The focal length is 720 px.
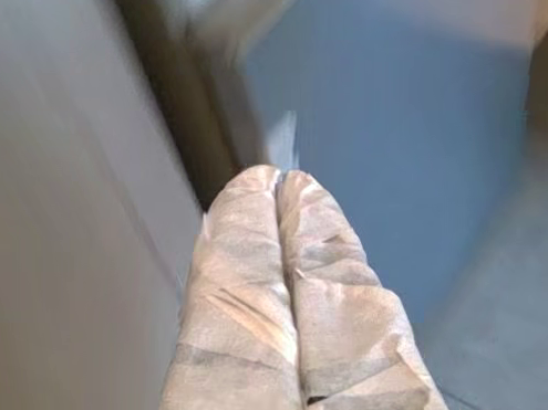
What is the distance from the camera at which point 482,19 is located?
2.946 feet

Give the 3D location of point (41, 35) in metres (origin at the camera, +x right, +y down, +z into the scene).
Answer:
(-0.152, -0.110, 0.458)

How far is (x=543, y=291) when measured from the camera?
3.899 ft

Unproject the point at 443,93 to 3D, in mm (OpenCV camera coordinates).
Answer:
(196, -131, 877)

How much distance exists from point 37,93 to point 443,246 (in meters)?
0.762

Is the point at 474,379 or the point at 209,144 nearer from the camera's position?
the point at 209,144

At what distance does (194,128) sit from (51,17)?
19.1 cm

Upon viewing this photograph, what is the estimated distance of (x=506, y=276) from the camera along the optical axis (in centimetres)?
121.8

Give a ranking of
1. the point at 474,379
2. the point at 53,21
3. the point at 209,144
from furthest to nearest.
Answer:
the point at 474,379 > the point at 209,144 > the point at 53,21

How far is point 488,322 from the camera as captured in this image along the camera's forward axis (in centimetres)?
117.5

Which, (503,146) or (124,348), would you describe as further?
(503,146)

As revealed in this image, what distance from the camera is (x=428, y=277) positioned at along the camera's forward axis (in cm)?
109.6

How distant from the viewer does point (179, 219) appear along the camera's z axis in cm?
64.2

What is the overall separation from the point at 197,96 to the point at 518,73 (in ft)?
2.235

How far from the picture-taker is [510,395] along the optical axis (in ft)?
3.590

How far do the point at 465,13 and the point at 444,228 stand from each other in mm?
347

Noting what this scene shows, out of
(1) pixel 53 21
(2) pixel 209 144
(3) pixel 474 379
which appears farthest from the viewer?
(3) pixel 474 379

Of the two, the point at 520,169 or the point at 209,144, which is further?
the point at 520,169

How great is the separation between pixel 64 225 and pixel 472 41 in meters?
0.570

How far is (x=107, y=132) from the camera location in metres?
0.534

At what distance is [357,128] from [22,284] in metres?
0.356

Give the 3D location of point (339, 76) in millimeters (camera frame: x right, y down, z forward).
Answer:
(55, -114, 654)

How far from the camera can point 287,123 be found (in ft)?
2.016
